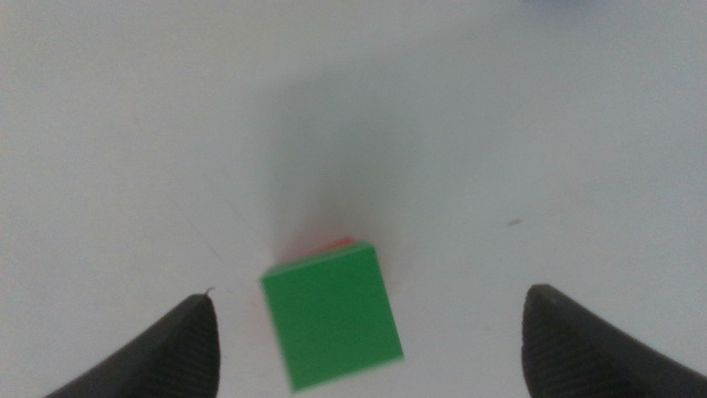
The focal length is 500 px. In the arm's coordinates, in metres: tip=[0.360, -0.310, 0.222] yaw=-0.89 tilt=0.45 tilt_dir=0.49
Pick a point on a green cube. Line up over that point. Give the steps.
Green cube: at (331, 315)
Spot straight below the gripper: (349, 283)
Offset right in the image ≈ -0.008 m
Offset up in the image ≈ -0.013 m
Image right, in the arm's axes = (cos(yaw), sin(yaw)) = (cos(-0.89), sin(-0.89)) = (0.629, -0.777)
Image up, in the arm's axes = (-sin(yaw), cos(yaw)) = (0.777, 0.629)
Move = offset right · image right + offset up · image up = -0.008 · (0.629, -0.777) + (-0.013) · (0.777, 0.629) = (-0.015, -0.002) m
Goal = tip + move = (0.360, -0.310) + (-0.015, -0.002) = (0.345, -0.312) m
Distance to move = √((-0.015)² + (-0.002)²) = 0.015 m
Lined up already (within 0.02 m)? 0.015 < 0.02, so yes
